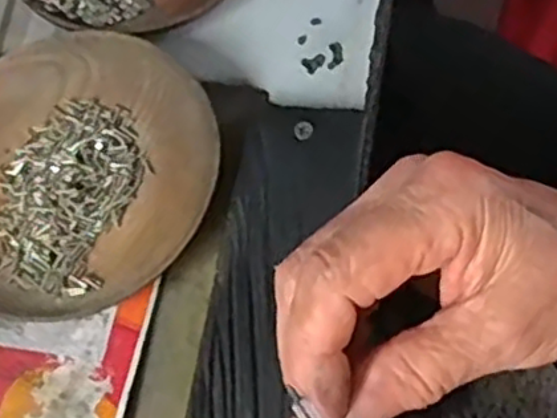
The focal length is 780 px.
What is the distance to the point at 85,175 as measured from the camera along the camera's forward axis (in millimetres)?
321

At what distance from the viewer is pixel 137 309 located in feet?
1.011

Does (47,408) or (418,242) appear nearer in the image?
(418,242)

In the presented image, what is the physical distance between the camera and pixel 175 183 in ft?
1.028

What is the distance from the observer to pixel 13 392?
1.019 feet

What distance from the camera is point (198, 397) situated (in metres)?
0.286

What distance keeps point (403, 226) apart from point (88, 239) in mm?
153

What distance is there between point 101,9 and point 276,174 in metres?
0.109

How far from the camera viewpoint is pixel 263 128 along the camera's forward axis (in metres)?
0.318

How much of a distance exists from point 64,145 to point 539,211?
193 mm

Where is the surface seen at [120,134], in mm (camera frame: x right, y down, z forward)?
(-63, -30, 328)

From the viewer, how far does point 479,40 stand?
20.44 inches

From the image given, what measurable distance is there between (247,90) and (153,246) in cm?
7.7

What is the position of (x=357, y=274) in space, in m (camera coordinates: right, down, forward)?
(0.020, 0.017, 0.201)

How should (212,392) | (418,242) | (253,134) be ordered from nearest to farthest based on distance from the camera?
(418,242), (212,392), (253,134)

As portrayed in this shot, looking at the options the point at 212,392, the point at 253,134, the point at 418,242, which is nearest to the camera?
the point at 418,242

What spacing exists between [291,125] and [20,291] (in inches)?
4.66

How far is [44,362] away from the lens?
31.2cm

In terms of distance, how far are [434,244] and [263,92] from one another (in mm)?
152

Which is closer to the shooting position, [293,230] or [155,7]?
[293,230]

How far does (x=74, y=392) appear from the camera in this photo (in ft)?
1.000

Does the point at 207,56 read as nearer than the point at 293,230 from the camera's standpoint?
No

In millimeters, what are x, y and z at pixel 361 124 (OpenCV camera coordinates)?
(33, -34, 312)
